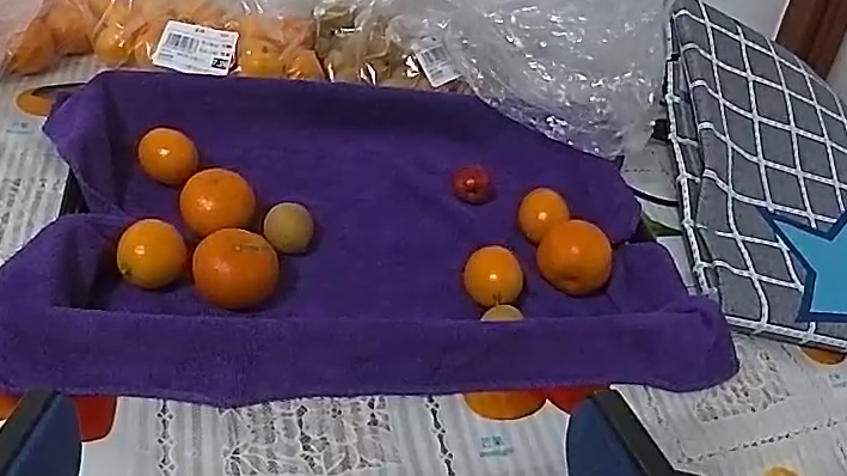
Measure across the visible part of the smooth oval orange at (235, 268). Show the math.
Real size ≈ 4.1 cm
Edge pixels: (194, 255), (276, 282)
Apparent size = sqrt((276 - 194)^2 + (282 - 255)^2) = 86 px
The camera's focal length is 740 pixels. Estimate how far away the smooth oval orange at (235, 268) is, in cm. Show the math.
Depth = focal length * real size / apparent size = 740 * 4.1 / 86 = 35.3 cm
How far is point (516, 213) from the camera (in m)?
0.453
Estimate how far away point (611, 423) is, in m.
0.096
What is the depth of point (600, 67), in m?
0.505
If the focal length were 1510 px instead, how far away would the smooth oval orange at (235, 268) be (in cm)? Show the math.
Depth = focal length * real size / apparent size = 1510 * 4.1 / 86 = 72.0 cm
